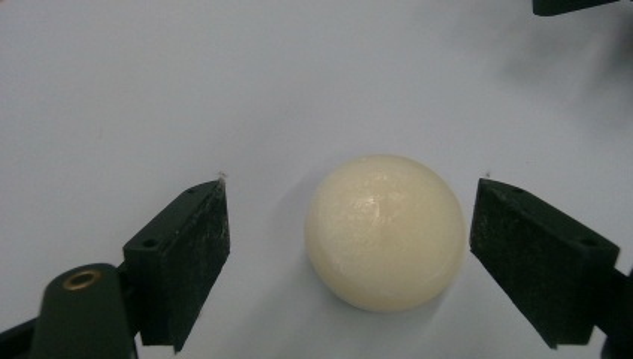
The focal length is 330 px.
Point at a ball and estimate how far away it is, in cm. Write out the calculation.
Pixel: (387, 231)
Edge pixels: (385, 154), (385, 311)
Size in pixels = 311 − 154 = 157 px
Physical size ≈ 6.6 cm
Depth = focal length × physical size / size in pixels = 330 × 6.6 / 157 = 13.9 cm
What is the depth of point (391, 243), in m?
0.125
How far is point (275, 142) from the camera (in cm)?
19.1
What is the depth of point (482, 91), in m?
0.204
